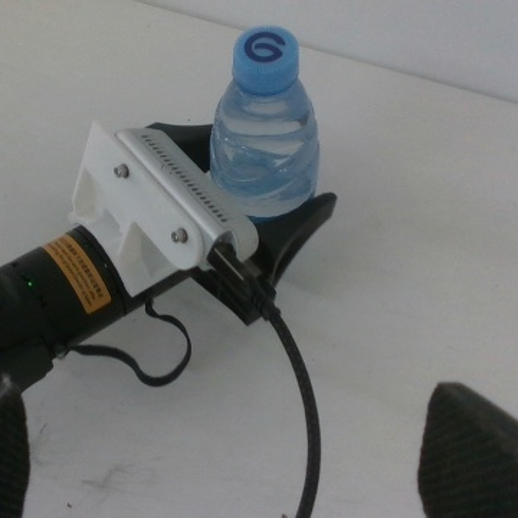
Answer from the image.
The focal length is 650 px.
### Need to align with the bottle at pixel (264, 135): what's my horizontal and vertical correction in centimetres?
It needs 3 cm right and 2 cm up.

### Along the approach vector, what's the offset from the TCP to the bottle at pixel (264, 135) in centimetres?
24 cm along the approach axis.

